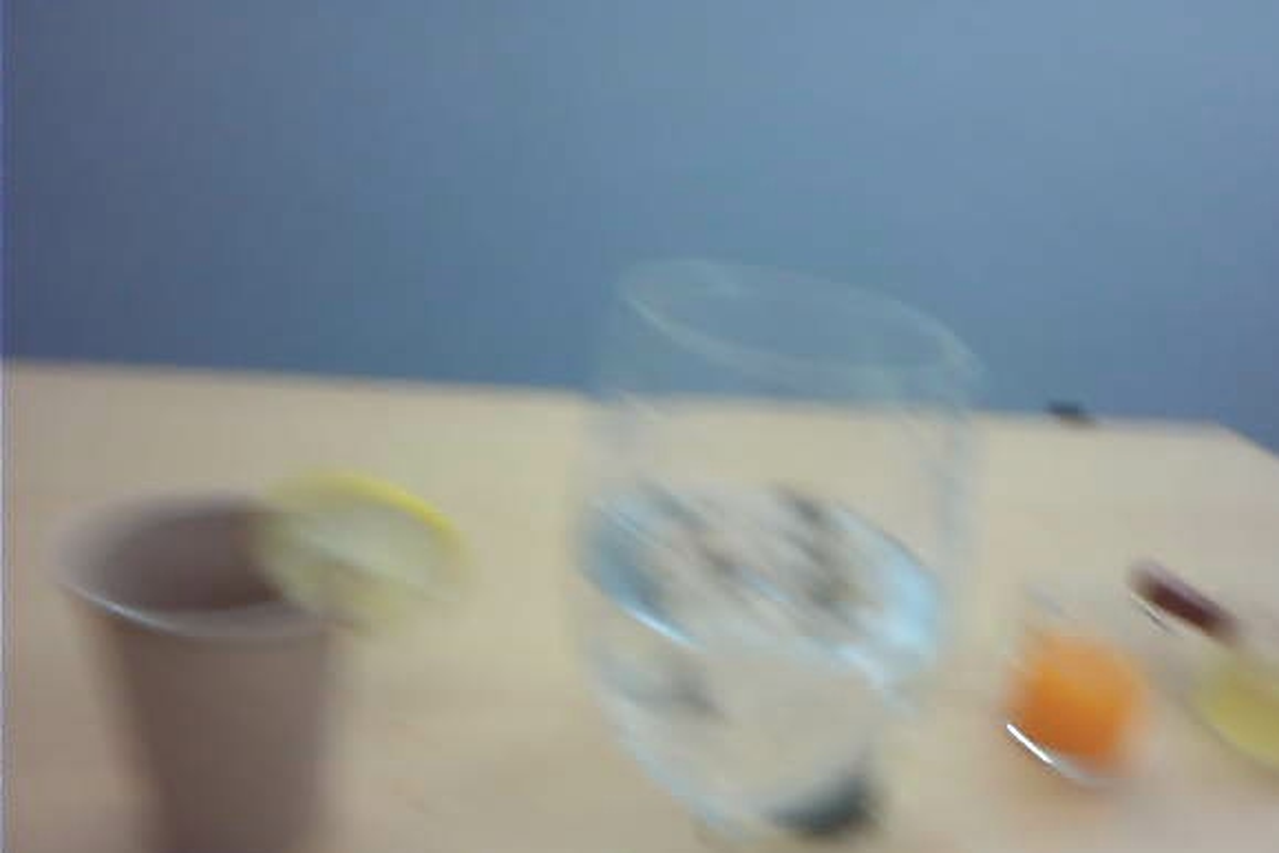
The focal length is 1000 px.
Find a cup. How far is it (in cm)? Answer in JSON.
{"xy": [217, 664], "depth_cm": 26.2}
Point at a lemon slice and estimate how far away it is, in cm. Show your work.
Position in the image: (350, 546)
Opposite edges: (327, 614), (392, 484)
Apparent size = √((392 - 327)² + (614 - 484)²) = 145 px
Physical size ≈ 4.1 cm
Depth = focal length · physical size / apparent size = 1000 · 4.1 / 145 = 28.3 cm
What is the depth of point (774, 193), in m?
1.90
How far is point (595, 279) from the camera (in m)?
1.87
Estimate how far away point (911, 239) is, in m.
2.03
